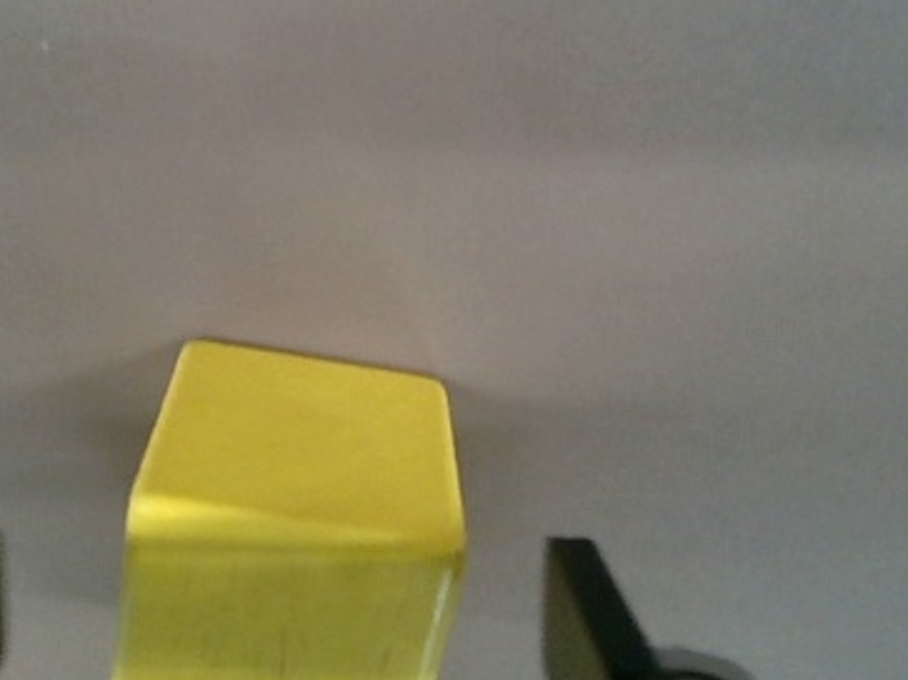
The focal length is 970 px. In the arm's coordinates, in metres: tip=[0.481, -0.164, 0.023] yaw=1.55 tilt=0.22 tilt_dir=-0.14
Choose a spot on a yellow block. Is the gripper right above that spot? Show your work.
Yellow block: pixel (288, 561)
Spot straight below the gripper: (282, 566)
Gap right in the image ≈ 0.003 m
Gap up in the image ≈ 0.013 m
Image right, in the arm's axes = (cos(yaw), sin(yaw)) = (cos(1.55), sin(1.55)) = (0.021, 1.000)
Image up, in the arm's axes = (-sin(yaw), cos(yaw)) = (-1.000, 0.021)
Move = gap right × image right + gap up × image up = 0.003 × (0.021, 1.000) + 0.013 × (-1.000, 0.021) = (-0.013, 0.003) m
Target = tip + move = (0.481, -0.164) + (-0.013, 0.003) = (0.468, -0.161) m
Length of the move = √((-0.013)² + 0.003²) = 0.013 m
Lined up (within 0.02 m)? 0.013 < 0.02, so yes
